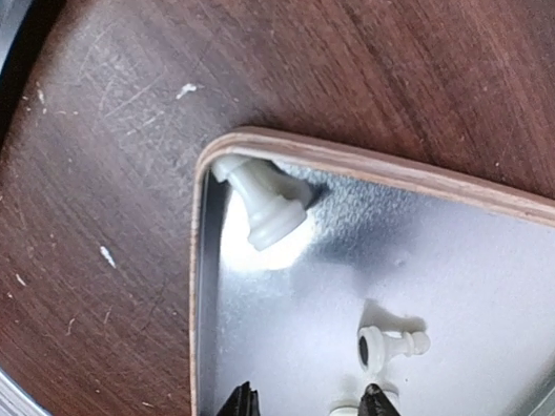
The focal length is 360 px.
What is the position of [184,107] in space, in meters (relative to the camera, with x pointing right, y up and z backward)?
(-0.026, 0.028, -0.095)

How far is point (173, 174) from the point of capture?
0.342 feet

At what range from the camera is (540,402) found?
0.122 meters

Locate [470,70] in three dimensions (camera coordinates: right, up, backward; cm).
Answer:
(5.0, 3.6, -7.9)

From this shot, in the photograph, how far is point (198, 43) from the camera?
87mm

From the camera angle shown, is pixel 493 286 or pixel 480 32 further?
pixel 493 286

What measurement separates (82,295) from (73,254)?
2.1cm

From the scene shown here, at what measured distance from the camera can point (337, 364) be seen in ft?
0.411

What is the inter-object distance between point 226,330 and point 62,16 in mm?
122

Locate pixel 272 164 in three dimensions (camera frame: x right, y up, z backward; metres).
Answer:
(-0.001, 0.012, -0.097)

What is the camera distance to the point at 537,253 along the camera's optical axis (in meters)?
0.095

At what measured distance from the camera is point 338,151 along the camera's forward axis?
8.4 cm

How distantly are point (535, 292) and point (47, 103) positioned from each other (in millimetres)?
182

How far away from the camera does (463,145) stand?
8.8 centimetres

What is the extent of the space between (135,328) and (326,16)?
0.437 feet

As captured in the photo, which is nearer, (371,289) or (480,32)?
(480,32)

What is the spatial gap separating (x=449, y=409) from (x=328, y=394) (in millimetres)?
59

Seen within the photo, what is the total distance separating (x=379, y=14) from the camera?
78 millimetres

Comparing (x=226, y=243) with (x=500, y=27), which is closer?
(x=500, y=27)

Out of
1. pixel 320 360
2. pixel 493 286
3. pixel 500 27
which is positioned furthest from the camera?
pixel 320 360

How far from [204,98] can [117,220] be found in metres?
0.053

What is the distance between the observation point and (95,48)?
91 mm

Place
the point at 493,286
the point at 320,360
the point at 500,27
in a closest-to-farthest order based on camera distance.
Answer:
the point at 500,27 < the point at 493,286 < the point at 320,360
